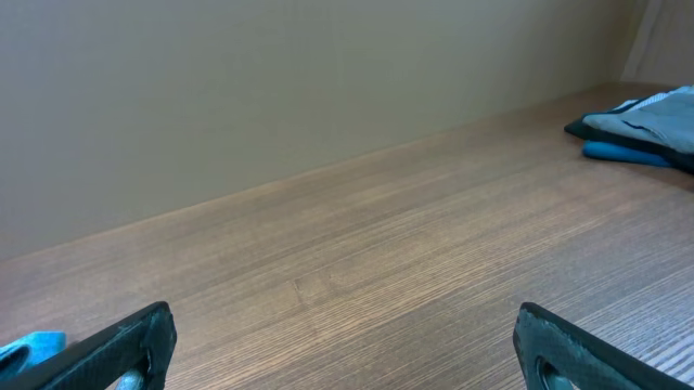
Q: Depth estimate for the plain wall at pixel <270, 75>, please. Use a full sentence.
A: The camera sees the plain wall at pixel <270, 75> at a depth of 557 mm.
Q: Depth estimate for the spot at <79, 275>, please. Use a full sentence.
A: The camera sees the spot at <79, 275> at a depth of 449 mm.
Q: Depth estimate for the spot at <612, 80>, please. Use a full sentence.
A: The camera sees the spot at <612, 80> at a depth of 889 mm.
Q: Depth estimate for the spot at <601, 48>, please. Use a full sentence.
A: The camera sees the spot at <601, 48> at a depth of 826 mm.
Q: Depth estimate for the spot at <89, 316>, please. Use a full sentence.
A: The camera sees the spot at <89, 316> at a depth of 377 mm.
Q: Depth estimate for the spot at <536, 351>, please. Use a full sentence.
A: The camera sees the spot at <536, 351> at a depth of 85 mm.
